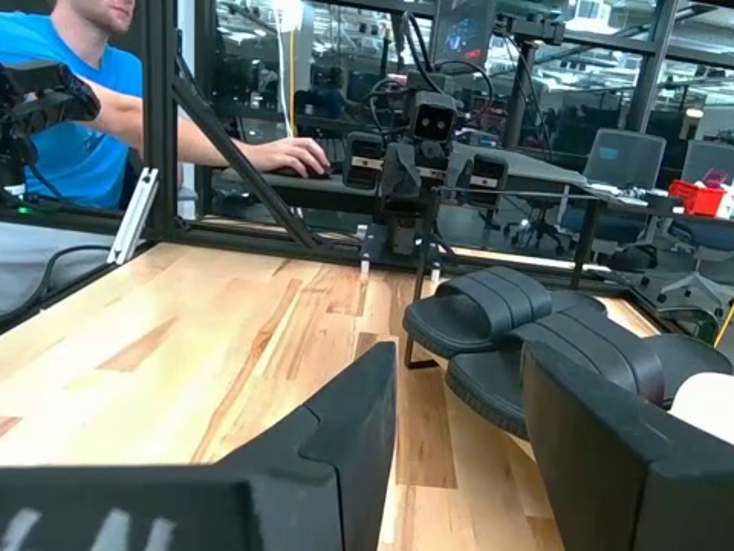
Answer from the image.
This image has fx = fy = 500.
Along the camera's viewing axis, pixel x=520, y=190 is 105.0 cm out.
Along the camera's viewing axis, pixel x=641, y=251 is 344.5 cm out.
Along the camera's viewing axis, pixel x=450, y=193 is 57.7 cm out.
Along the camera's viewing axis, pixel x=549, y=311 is 41.9 cm out.
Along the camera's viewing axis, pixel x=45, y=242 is 72.0 cm out.
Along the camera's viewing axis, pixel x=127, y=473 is 3.7 cm out.
